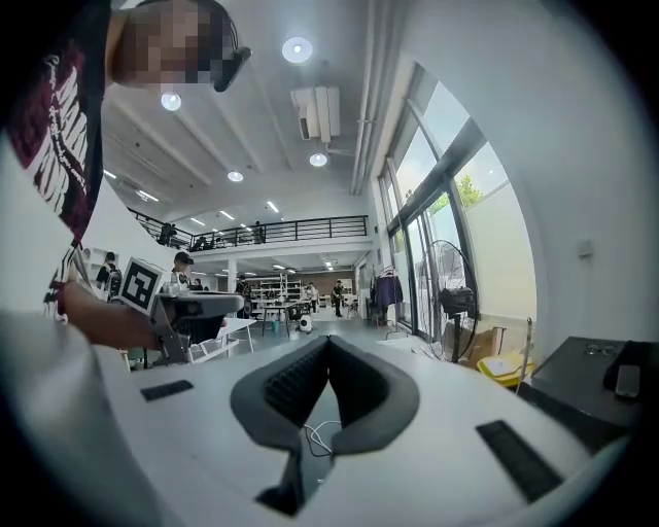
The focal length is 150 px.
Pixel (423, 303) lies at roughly 2.6 m from the camera.
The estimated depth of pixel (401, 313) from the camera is 3.8 m.
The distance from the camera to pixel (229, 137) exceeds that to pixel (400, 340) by 0.8 m.
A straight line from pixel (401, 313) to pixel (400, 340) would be 1.3 m long.
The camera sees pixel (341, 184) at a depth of 5.5 m.
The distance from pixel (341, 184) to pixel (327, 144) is 1.7 m.
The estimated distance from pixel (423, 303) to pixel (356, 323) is 2.4 m.
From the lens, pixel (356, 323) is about 4.5 m away.
